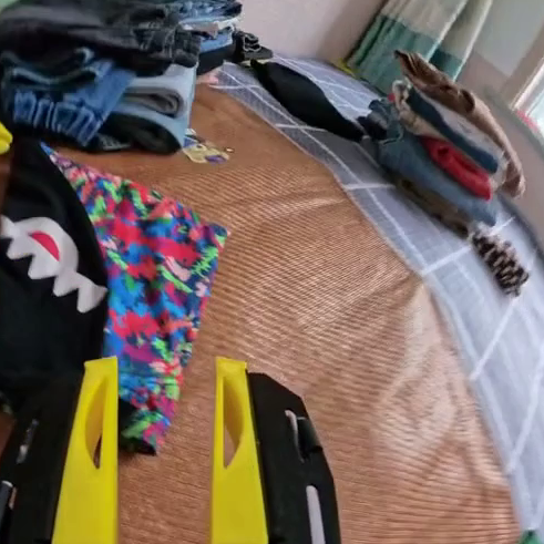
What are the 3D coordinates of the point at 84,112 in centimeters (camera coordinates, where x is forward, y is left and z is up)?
(32.6, 20.6, 21.3)

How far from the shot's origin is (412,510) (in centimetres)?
29.5

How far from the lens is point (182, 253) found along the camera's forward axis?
0.32 meters

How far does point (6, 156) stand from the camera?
31.9 cm

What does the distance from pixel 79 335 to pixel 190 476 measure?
154 mm

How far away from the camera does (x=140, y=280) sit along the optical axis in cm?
28.2

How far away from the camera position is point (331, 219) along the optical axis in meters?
0.52

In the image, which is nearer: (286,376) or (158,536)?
(158,536)

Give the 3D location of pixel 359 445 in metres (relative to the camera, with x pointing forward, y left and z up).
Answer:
(0.308, -0.106, -0.179)

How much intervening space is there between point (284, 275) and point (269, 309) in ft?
0.19

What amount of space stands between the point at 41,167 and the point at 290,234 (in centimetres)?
32.1

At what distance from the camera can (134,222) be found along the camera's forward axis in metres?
0.32

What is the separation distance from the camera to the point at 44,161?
27.0 centimetres

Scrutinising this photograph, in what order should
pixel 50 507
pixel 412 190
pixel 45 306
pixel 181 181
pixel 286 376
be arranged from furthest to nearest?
pixel 412 190 > pixel 181 181 > pixel 286 376 > pixel 45 306 > pixel 50 507

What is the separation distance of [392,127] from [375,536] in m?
0.78

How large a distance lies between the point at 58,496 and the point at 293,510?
56 millimetres

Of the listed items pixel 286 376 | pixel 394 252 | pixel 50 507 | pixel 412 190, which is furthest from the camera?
pixel 412 190

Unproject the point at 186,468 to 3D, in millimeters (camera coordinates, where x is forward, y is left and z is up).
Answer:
(213, 64, -157)

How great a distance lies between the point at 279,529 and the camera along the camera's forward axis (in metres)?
0.05

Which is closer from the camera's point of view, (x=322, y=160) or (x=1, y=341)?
(x=1, y=341)

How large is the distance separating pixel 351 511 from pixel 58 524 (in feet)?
1.04

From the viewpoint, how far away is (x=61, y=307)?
0.23m

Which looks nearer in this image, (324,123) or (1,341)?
(1,341)
